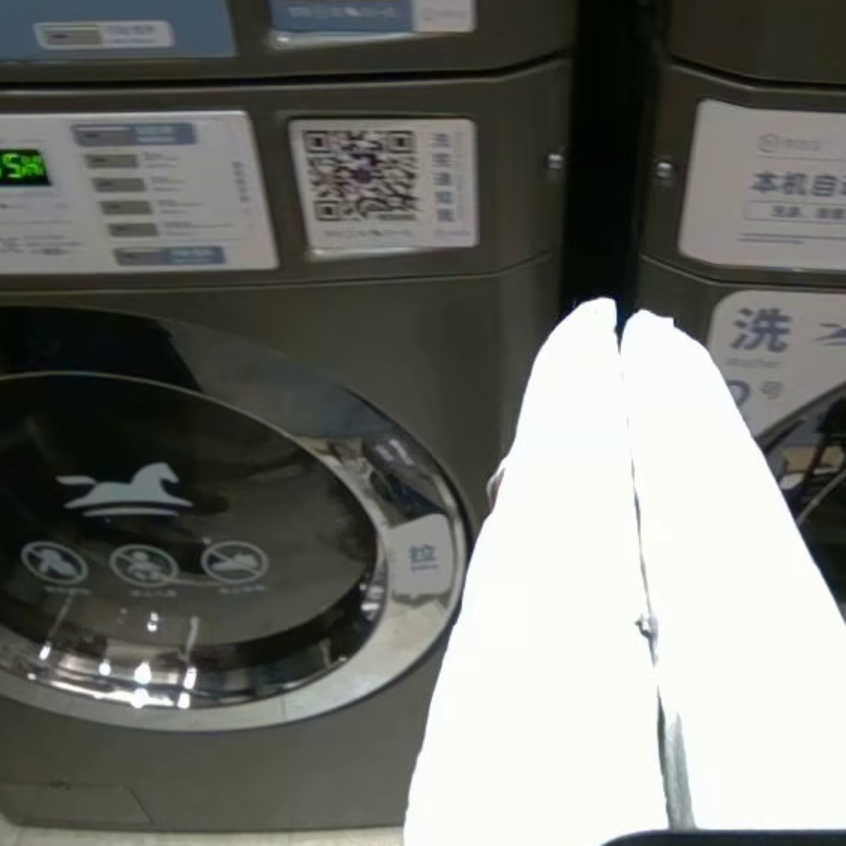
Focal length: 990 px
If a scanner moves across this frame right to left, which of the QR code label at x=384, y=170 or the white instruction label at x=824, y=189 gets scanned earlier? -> The white instruction label.
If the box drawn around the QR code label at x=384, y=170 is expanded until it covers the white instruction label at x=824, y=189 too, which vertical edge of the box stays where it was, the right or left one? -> Left.
